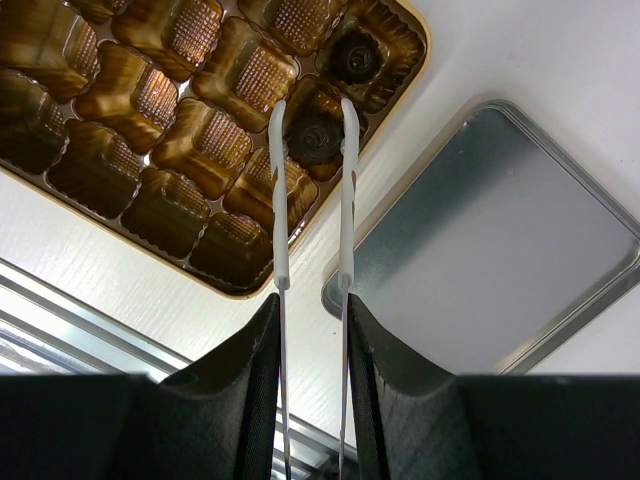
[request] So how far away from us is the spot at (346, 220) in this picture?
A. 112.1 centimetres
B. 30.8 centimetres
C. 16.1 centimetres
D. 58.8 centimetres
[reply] C
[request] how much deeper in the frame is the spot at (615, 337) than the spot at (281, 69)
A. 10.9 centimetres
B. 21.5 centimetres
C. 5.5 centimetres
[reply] A
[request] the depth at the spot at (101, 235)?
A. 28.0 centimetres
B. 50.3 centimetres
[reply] A
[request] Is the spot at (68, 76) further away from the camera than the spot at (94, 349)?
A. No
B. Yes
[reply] A
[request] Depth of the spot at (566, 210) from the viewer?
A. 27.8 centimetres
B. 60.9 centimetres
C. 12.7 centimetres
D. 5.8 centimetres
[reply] A
